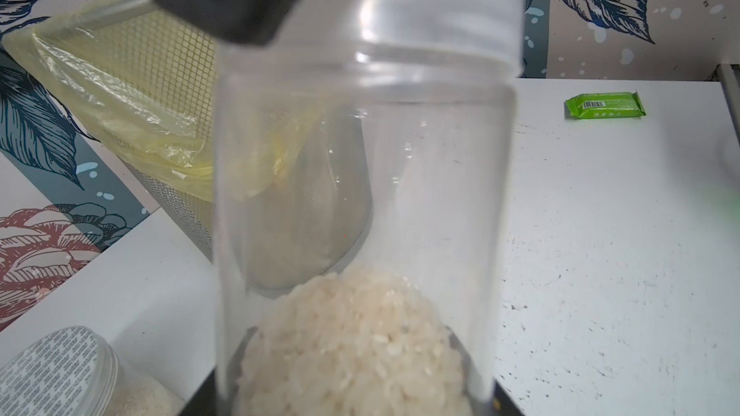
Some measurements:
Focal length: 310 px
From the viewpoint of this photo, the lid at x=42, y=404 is 177 millimeters away.
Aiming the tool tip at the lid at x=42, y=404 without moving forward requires 175 millimeters left and 108 millimeters down.
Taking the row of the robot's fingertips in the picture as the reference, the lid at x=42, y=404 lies below it.
